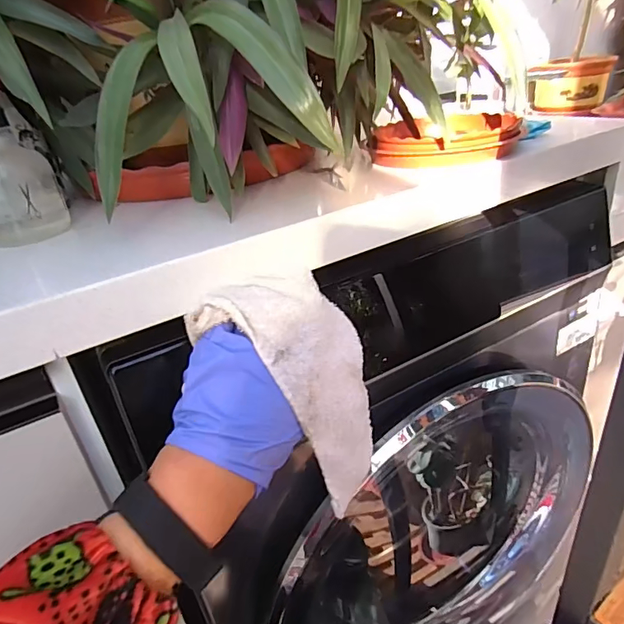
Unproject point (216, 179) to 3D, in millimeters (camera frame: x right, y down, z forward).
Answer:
(-77, -106, 371)

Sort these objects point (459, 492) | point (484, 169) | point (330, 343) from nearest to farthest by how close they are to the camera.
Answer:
point (330, 343), point (484, 169), point (459, 492)

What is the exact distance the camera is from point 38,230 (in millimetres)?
414

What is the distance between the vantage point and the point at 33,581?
224mm

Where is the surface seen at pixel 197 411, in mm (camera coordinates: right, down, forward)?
(-72, 63, 293)

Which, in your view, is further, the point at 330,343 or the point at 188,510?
the point at 330,343

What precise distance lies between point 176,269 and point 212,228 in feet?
0.452

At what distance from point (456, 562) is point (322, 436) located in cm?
57.0

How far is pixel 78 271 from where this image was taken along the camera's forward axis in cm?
44.0

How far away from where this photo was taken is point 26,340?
287 mm

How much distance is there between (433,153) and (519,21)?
105.0cm

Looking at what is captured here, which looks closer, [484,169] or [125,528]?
[125,528]

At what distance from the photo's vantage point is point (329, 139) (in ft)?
0.923

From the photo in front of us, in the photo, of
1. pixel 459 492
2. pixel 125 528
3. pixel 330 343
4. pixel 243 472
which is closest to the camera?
pixel 125 528

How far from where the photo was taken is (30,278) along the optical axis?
1.395 feet

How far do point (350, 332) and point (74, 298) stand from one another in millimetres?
201

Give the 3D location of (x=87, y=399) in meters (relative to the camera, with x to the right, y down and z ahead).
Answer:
(-0.184, 0.072, 0.380)

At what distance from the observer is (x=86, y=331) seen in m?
0.309

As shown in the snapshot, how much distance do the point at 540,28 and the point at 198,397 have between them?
4.683 feet

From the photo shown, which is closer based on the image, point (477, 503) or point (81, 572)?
point (81, 572)

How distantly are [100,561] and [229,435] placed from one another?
92mm

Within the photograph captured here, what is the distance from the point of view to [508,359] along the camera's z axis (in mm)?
553

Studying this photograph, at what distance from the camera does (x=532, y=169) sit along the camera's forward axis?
47.6cm
